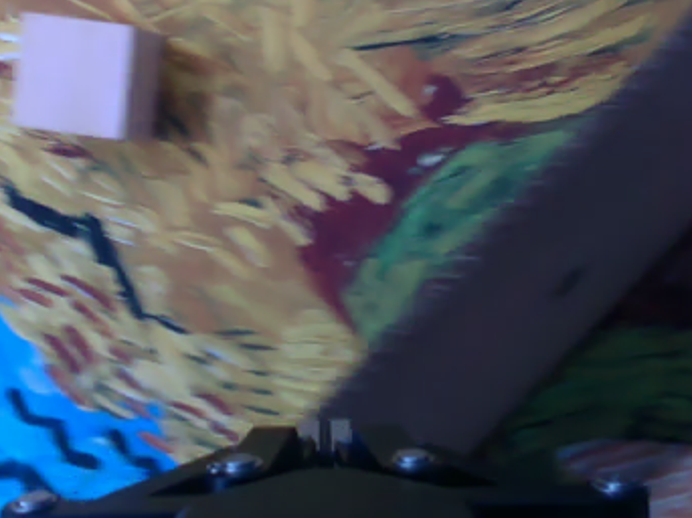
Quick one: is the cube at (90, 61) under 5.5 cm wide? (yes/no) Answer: No
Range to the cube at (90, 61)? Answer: Roughly 476 mm.
